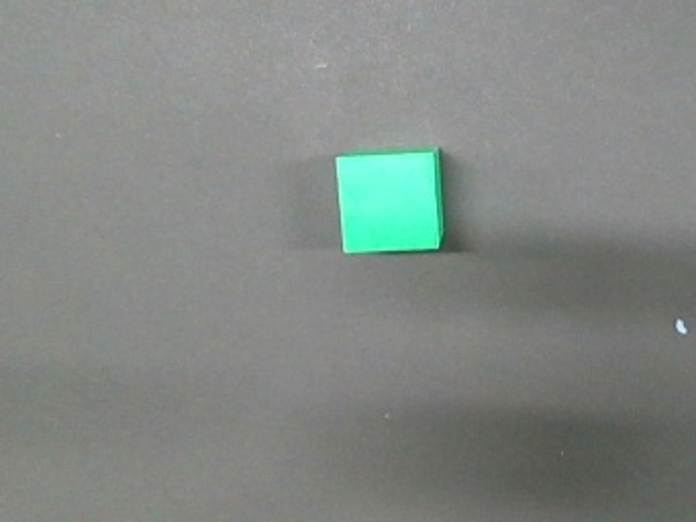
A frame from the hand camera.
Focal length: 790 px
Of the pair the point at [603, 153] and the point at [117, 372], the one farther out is the point at [117, 372].
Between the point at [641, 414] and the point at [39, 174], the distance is 267 millimetres.
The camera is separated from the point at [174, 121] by 329 millimetres.
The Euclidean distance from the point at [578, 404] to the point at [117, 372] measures 197 millimetres.
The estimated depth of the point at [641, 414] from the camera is 318 millimetres.
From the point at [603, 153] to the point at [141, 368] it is 212 millimetres.
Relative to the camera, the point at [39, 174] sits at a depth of 342 millimetres.
